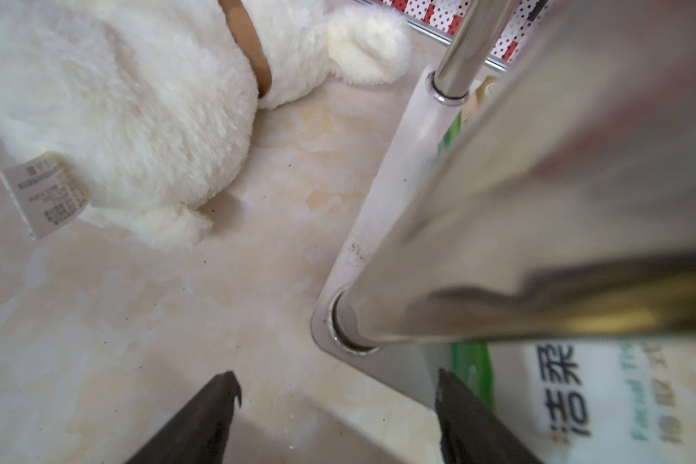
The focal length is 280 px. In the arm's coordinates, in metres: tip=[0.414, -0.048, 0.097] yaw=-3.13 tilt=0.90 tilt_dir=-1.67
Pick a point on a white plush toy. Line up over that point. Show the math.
White plush toy: pixel (106, 97)
Spot straight below the gripper: (312, 376)
Offset right in the picture ~ -0.096 m
Offset up in the picture ~ 0.103 m
Picture right, in the arm's axes = (cos(yaw), sin(yaw)) = (cos(-3.13), sin(-3.13)) = (-1.000, -0.012)
Picture up, in the arm's axes = (-sin(yaw), cos(yaw)) = (0.012, -1.000)
Move = offset right * picture right + offset up * picture up = -0.096 * (-1.000, -0.012) + 0.103 * (0.012, -1.000) = (0.097, -0.102) m
Target = tip + move = (0.414, -0.048) + (0.097, -0.102) = (0.511, -0.150) m
Length of the move = sqrt(0.097**2 + (-0.102)**2) = 0.141 m
Lined up before moving (within 0.02 m)? 0.141 >= 0.02, so no
